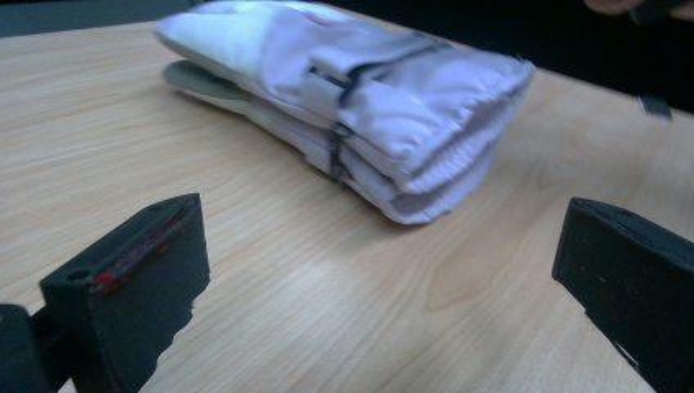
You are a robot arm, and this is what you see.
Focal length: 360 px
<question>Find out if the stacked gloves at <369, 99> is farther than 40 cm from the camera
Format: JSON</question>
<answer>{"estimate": false}</answer>
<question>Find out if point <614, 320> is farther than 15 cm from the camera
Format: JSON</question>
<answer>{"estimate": false}</answer>
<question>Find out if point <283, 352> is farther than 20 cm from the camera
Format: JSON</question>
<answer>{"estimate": false}</answer>
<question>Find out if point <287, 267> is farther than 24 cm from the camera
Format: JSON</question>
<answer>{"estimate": false}</answer>
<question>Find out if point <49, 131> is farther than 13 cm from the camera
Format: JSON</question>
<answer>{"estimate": true}</answer>
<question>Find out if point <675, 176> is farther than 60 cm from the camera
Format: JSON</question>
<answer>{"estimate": false}</answer>
